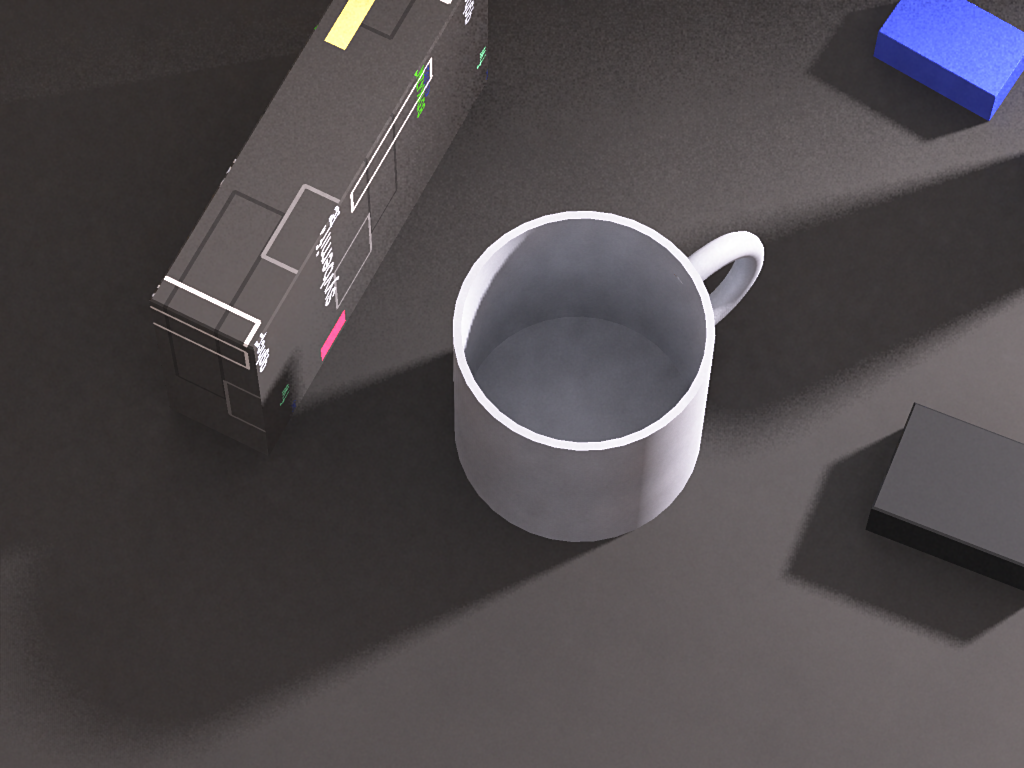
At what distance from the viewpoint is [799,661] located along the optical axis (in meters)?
1.363

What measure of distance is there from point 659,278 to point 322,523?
154 millimetres

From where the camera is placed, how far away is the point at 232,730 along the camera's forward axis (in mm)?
1351

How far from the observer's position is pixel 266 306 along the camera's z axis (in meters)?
1.309

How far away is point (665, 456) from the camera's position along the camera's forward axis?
133.2 cm

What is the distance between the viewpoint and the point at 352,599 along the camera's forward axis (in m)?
1.371

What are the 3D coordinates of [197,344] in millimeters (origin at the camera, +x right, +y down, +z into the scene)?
(-111, -14, 1325)

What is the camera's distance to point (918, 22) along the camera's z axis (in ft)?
4.736

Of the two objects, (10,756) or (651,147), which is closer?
(10,756)

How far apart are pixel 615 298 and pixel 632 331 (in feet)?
0.075

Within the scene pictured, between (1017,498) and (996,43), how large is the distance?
0.188 meters

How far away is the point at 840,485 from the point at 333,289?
0.201 m

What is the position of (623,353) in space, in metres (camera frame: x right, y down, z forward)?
(0.042, -0.011, 1.406)

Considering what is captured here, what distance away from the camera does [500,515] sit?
1.384 metres

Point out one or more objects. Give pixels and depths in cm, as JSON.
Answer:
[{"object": "mug", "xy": [588, 369], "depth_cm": 140.3}]

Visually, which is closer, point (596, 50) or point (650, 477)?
point (650, 477)

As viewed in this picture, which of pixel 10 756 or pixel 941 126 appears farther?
pixel 941 126

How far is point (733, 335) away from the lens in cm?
141.4
